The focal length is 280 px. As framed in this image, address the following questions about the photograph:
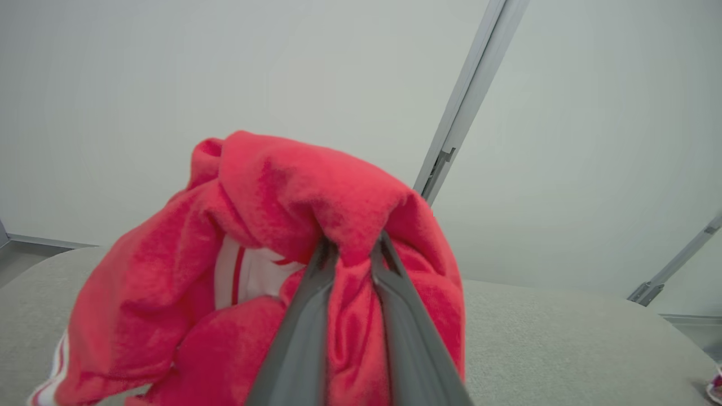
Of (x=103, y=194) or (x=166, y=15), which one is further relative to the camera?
(x=103, y=194)

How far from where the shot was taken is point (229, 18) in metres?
0.446

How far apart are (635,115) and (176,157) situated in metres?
1.047

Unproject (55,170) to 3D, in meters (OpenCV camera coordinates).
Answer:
(-0.625, -0.091, 0.535)

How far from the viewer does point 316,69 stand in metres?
0.507

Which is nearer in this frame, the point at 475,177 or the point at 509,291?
the point at 509,291

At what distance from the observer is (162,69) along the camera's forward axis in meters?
0.469

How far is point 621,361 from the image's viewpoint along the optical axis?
1.209 feet

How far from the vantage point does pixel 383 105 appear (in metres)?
0.561

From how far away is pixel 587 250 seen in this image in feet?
2.854

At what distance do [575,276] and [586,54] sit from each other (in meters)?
0.715

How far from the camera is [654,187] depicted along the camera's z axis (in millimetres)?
764

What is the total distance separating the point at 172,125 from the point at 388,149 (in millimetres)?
432

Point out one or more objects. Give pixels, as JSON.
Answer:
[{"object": "red garment", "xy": [273, 245]}]

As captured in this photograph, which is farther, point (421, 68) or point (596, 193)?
point (596, 193)

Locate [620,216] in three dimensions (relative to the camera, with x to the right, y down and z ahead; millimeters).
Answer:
(782, 4, 809)

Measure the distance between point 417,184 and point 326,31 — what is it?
368 millimetres

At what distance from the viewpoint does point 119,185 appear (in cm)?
57.1
